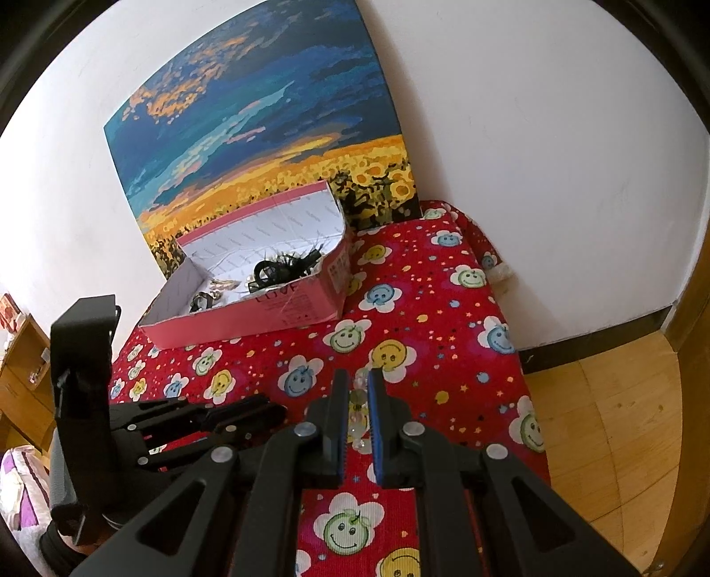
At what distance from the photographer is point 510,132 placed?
0.299 m

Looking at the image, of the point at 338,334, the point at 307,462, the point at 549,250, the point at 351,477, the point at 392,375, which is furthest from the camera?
the point at 549,250

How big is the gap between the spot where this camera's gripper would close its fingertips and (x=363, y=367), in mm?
73

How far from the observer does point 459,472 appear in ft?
0.191

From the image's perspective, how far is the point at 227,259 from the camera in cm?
40.2

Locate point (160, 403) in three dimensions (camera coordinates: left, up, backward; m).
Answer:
(0.148, -0.072, -0.158)

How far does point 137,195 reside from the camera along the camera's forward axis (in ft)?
1.157

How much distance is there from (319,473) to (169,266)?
53.6cm

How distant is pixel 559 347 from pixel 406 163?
2.159ft

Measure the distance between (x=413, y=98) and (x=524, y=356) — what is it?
25.91 inches

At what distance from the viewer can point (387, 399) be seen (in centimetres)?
9.7

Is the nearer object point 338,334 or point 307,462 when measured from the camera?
point 307,462

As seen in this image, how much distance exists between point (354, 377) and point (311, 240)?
24.3 cm

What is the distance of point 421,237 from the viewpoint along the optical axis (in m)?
0.311

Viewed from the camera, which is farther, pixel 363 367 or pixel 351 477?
pixel 363 367

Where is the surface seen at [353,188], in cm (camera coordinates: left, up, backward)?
(0.3, 16.1, -34.1)

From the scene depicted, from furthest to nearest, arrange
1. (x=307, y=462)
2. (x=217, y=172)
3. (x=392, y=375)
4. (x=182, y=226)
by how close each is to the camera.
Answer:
(x=182, y=226), (x=217, y=172), (x=392, y=375), (x=307, y=462)

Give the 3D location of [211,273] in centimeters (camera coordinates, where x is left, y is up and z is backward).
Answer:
(25.1, 5.9, -42.1)

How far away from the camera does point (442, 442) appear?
7.1 cm

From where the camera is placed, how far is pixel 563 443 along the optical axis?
502mm

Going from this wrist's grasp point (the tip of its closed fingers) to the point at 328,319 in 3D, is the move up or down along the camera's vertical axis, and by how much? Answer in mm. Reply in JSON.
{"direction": "up", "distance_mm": 26}

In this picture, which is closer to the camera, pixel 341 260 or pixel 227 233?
pixel 341 260

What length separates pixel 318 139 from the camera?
30.3 centimetres

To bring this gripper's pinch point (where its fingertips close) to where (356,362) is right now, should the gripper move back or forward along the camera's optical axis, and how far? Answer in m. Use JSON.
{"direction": "forward", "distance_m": 0.078}

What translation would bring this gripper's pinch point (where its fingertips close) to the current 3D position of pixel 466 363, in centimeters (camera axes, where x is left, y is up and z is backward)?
(-7.5, -0.2, -4.6)

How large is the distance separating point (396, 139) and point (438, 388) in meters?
0.295

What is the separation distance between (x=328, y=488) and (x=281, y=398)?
0.148 metres
